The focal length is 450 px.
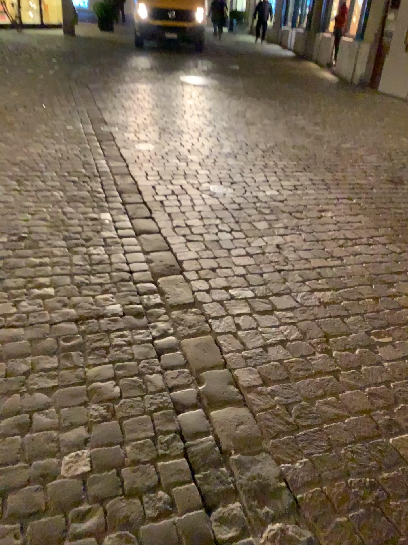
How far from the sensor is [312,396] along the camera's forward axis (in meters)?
1.67

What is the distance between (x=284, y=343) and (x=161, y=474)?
804mm

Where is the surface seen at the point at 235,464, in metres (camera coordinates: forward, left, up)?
(1.41, -0.10, -0.62)

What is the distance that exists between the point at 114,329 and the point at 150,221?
1.10 m

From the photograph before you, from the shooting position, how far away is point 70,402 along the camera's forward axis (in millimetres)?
1542

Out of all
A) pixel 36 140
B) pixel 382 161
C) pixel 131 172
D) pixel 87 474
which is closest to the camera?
pixel 87 474

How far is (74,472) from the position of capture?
132 cm

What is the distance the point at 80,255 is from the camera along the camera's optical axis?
7.91 ft

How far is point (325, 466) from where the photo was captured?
1418 millimetres

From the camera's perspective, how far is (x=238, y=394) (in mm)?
1663

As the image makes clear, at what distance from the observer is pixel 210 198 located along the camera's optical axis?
3.27 m

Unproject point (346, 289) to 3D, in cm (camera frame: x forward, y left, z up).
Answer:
(234, -74, -12)

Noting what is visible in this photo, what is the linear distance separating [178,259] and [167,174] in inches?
53.2

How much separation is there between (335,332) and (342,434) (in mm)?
574

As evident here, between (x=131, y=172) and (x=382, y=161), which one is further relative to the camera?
(x=382, y=161)

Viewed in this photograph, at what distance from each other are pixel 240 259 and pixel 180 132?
2647mm

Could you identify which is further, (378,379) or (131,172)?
(131,172)

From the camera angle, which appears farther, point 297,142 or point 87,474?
point 297,142

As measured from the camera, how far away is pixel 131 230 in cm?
274

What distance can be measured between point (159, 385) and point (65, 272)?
0.88 meters

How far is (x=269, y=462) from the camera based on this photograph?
1419 millimetres

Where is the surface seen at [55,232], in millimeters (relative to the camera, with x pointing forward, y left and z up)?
(2613, 856, 199)

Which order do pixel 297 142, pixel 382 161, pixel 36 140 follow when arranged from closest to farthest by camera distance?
pixel 36 140
pixel 382 161
pixel 297 142
